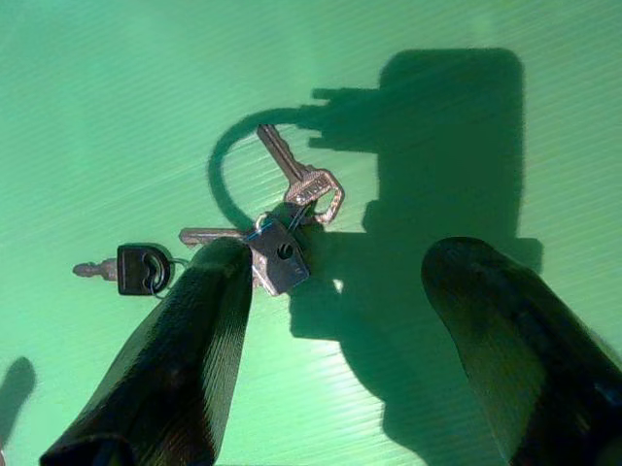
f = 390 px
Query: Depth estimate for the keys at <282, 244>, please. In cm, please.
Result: It's 13.7 cm away.
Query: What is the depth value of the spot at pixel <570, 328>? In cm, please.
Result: About 6.3 cm from the camera.
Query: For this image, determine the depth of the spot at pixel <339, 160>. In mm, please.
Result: The spot at pixel <339, 160> sits about 135 mm away.
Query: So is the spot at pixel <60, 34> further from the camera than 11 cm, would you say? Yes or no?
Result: Yes
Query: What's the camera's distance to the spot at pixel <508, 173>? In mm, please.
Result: Estimated at 126 mm.
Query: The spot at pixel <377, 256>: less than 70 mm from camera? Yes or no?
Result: No
